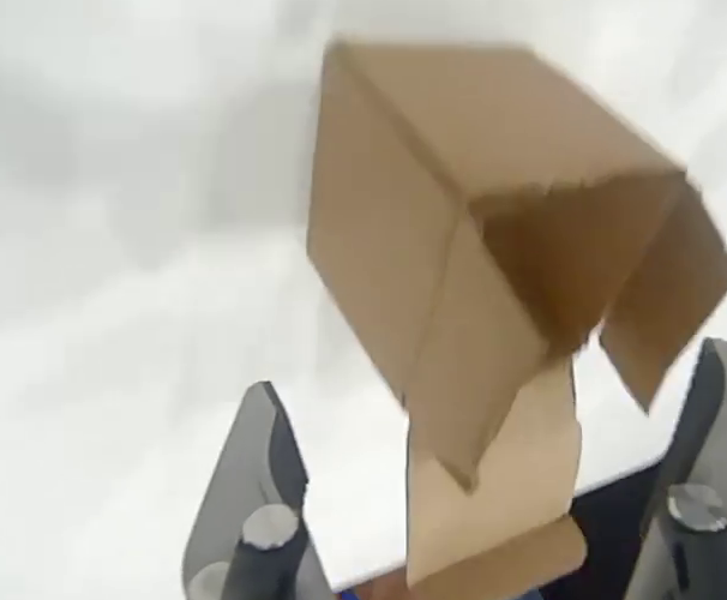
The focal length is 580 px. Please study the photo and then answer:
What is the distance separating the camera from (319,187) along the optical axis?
19.6 cm

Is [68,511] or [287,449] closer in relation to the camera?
[287,449]

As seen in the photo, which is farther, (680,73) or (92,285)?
(680,73)

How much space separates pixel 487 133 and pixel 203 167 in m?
0.09

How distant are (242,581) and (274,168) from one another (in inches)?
5.44

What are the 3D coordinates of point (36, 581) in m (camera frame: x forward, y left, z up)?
(0.276, 0.150, -0.129)

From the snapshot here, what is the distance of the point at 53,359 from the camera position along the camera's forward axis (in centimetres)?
20.4

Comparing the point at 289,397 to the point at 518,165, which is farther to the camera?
the point at 289,397

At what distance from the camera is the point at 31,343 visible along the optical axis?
0.20m

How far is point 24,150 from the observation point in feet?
0.52

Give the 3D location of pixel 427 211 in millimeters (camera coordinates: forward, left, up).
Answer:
(139, -18, 22)

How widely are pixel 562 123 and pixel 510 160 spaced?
34 mm

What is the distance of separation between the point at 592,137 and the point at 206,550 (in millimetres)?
140

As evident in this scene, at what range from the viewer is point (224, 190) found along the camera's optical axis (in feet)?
0.62

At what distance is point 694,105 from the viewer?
259mm

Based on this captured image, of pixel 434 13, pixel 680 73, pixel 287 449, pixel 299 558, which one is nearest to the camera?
pixel 299 558

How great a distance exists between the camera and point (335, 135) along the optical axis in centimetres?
17.9

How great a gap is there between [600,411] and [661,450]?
304 millimetres

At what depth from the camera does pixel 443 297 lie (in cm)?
13.9

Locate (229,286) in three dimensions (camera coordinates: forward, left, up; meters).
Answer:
(0.216, 0.043, 0.006)

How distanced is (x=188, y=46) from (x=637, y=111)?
18.8cm

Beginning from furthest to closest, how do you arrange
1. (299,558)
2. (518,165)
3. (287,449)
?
(518,165), (287,449), (299,558)

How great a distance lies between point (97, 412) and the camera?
228mm
